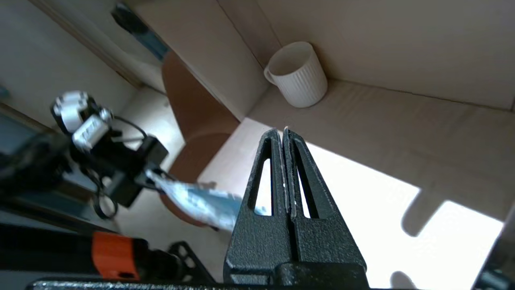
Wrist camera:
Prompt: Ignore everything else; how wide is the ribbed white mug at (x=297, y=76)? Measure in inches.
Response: 5.2

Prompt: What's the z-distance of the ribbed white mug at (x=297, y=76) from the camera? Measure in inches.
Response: 18.7

